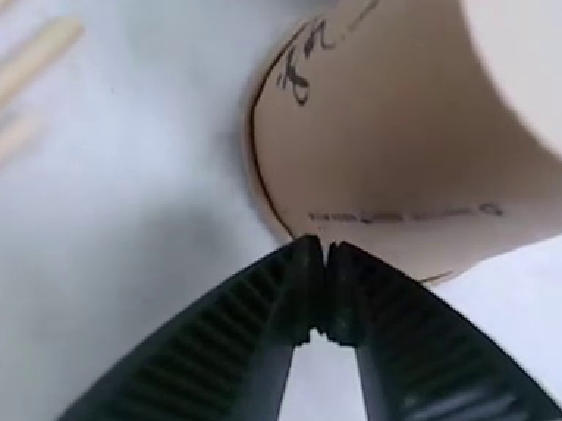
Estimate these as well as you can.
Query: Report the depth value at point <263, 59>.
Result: Around 16.5 cm
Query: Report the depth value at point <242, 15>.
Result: Around 16.6 cm
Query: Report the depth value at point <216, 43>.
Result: Around 16.4 cm
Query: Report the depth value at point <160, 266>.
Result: Around 15.4 cm
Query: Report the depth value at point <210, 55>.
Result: Around 16.3 cm
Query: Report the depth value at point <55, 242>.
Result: Around 15.1 cm
